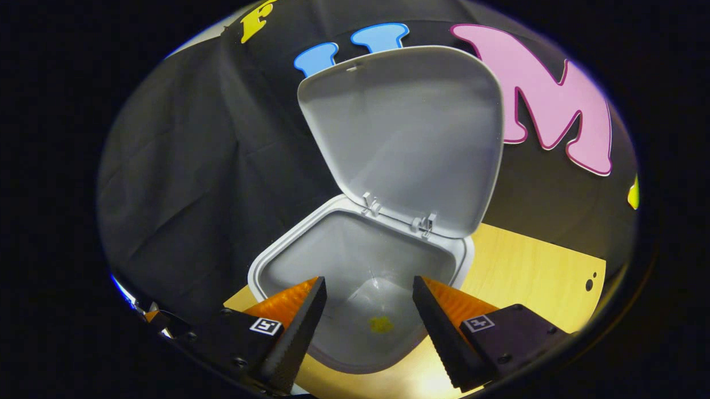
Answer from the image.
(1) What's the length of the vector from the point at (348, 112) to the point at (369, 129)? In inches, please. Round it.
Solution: About 1 in.
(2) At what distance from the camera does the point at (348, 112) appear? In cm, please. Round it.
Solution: Close to 15 cm.
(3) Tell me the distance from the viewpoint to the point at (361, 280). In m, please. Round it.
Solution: Its depth is about 0.40 m.
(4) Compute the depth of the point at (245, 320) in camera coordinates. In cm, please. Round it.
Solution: Close to 6 cm.
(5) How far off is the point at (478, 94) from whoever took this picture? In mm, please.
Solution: The depth is 69 mm.
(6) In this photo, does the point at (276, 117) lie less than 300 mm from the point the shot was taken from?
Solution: No.
